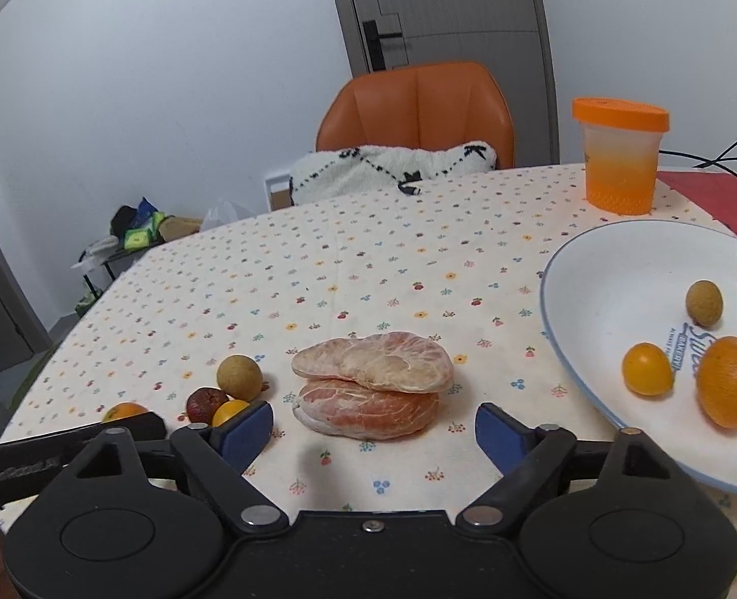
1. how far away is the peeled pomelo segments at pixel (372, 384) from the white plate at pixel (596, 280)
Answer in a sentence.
I'd say 14.2 cm.
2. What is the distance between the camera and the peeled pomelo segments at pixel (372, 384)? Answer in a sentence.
It's about 16.1 cm away.
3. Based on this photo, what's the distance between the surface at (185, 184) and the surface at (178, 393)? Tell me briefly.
roughly 168.8 cm
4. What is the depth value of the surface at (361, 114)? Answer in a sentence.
I'd estimate 83.6 cm.
